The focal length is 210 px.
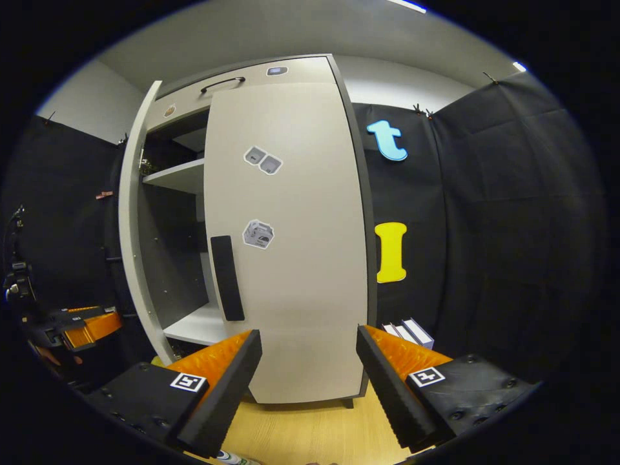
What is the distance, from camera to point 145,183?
1.259ft

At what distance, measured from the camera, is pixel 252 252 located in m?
0.306

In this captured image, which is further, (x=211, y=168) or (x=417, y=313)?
(x=417, y=313)

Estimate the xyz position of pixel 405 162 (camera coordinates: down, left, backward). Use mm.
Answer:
(-411, -493, -932)

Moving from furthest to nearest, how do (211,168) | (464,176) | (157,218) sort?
(464,176) → (157,218) → (211,168)

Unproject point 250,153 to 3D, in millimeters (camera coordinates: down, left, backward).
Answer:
(-147, 95, -305)

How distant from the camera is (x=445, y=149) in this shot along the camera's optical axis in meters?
0.874

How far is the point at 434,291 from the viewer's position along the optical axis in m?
0.921

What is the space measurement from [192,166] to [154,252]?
0.263 m

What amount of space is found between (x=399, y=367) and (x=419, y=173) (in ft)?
3.561

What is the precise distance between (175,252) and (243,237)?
358mm

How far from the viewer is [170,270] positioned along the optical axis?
47.2 cm

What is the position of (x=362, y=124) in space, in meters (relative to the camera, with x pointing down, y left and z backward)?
(-0.652, -0.286, -0.944)

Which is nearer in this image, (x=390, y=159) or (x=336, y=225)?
(x=336, y=225)

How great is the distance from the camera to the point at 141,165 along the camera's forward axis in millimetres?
354

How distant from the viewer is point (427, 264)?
3.033ft

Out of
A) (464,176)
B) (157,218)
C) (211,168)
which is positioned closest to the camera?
(211,168)

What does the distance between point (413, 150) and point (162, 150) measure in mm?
1114

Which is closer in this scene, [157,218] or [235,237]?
[235,237]

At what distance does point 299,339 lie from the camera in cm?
31.4

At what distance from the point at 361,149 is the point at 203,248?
2.005 ft

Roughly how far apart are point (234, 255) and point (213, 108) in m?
0.323

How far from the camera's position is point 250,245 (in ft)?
1.001
